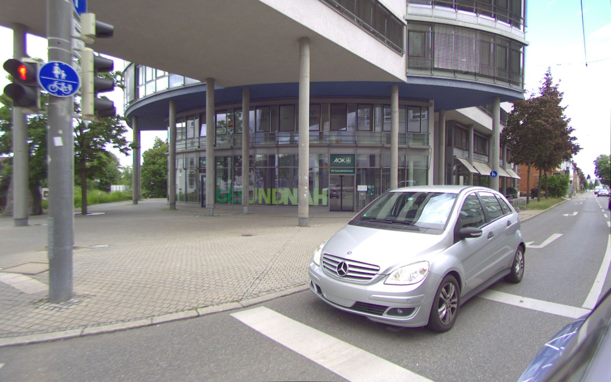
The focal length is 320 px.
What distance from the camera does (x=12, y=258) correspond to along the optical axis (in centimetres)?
574

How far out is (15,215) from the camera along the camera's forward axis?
11.1m

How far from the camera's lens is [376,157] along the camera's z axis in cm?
2022

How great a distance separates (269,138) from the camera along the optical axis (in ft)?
80.8

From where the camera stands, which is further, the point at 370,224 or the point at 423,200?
the point at 423,200

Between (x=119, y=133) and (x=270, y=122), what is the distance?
9077 millimetres

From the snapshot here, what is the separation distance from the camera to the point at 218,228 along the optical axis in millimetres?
10912

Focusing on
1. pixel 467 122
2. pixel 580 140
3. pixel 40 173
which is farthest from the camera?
pixel 580 140

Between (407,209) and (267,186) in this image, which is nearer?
(407,209)

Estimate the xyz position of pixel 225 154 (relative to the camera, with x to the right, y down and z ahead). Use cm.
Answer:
(-518, -214, 2150)

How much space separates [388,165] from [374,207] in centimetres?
1531

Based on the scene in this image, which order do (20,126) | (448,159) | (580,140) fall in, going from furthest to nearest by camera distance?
(580,140), (448,159), (20,126)

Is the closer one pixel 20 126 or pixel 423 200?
pixel 423 200

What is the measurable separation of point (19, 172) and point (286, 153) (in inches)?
507

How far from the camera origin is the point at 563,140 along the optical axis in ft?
96.3

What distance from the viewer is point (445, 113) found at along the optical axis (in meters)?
24.9

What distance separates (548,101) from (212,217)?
2617 cm

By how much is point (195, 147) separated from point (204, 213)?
6.54 meters

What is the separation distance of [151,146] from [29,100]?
44777 mm

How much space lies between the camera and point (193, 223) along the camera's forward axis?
12.4m

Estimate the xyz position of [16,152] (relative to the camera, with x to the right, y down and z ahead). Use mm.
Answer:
(-9969, -1190, 11046)

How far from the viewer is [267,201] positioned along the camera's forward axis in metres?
20.4

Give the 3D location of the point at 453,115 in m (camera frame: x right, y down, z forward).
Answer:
(12.47, -5.64, 25.86)
